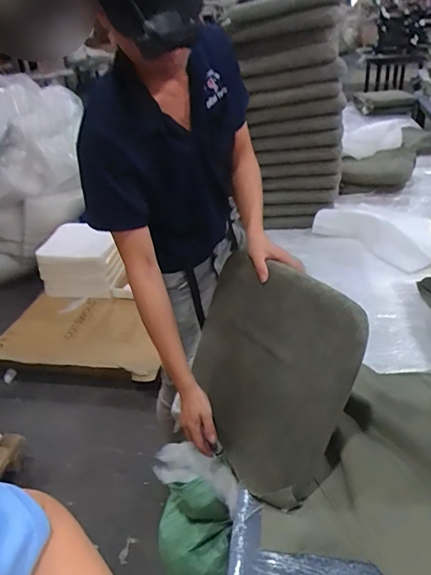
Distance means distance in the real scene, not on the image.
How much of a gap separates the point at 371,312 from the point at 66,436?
4.227ft

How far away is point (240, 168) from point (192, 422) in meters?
0.625

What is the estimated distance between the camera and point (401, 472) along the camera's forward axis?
88.2cm

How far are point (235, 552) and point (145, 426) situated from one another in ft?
3.533

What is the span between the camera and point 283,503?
2.838ft

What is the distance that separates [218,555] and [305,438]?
1.513 ft

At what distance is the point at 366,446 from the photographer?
0.927m

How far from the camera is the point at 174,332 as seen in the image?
1074mm

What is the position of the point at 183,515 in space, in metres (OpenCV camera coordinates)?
(-0.087, 0.617, 1.233)

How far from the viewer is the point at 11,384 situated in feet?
7.318

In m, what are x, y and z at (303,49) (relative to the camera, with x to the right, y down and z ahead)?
(0.314, -0.849, 1.641)

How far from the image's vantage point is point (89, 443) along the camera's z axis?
1.826 m

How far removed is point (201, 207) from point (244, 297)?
0.275 metres

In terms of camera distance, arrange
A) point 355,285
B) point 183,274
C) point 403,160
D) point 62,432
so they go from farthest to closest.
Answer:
point 403,160
point 62,432
point 355,285
point 183,274

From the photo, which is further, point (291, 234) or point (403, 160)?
point (403, 160)

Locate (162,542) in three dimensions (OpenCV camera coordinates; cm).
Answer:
(-13.7, 66.0, 117.5)

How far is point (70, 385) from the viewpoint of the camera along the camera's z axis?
217.7 centimetres

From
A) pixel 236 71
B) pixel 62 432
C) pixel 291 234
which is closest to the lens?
pixel 236 71

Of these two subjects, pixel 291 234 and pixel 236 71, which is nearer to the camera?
pixel 236 71

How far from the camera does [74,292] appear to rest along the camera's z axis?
8.767 feet

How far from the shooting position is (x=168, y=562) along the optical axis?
3.714ft

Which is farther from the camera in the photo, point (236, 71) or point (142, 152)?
point (236, 71)

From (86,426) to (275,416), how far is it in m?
1.195
